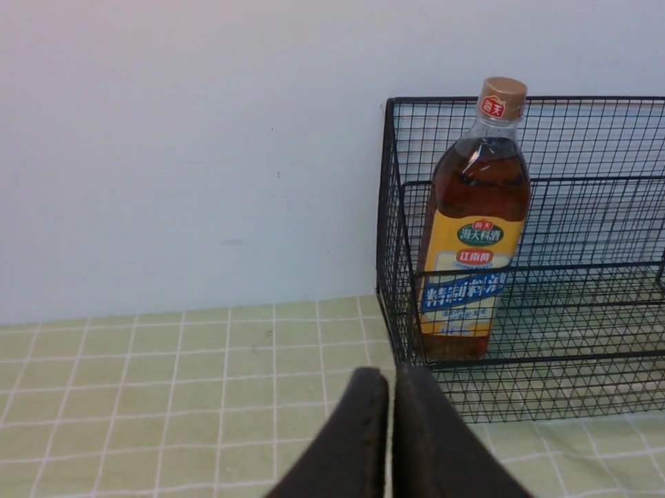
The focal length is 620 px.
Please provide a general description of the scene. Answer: A bottle of dark liquid with a yellow and blue label leans inside a black wire mesh basket. The basket stands on a pale surface marked with a grid of lines, in front of a plain, light-coloured wall. A dark, blurred shape, probably part of the gripper, intrudes at the bottom edge of the view.
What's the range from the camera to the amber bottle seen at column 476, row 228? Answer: 494 mm
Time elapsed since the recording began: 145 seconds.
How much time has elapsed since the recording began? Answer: The elapsed time since the recording began is 145 seconds.
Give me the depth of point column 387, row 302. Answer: 663 mm
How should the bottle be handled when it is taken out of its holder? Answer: It should be grasped firmly around its body, kept upright and lifted clear of the wire sides.
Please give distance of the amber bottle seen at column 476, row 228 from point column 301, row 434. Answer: 240 mm
